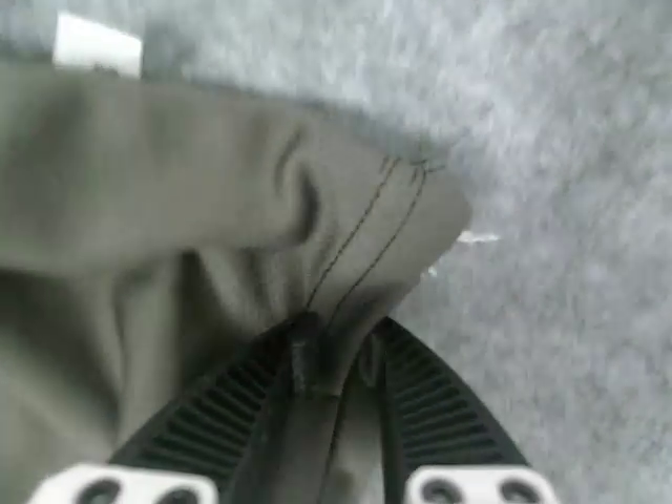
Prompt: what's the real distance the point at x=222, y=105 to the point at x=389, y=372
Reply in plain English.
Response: Straight-line distance, the point at x=222, y=105 to the point at x=389, y=372: 6.9cm.

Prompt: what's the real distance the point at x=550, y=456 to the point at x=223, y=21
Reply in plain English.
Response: Straight-line distance, the point at x=550, y=456 to the point at x=223, y=21: 14.4cm.

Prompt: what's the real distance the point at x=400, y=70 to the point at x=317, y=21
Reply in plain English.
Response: Straight-line distance, the point at x=400, y=70 to the point at x=317, y=21: 2.1cm.

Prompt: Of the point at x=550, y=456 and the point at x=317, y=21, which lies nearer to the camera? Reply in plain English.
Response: Between the point at x=317, y=21 and the point at x=550, y=456, the nearer to the camera turns out to be the point at x=317, y=21.

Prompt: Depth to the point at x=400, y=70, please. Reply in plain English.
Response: The point at x=400, y=70 has a depth from the camera of 10.6cm.

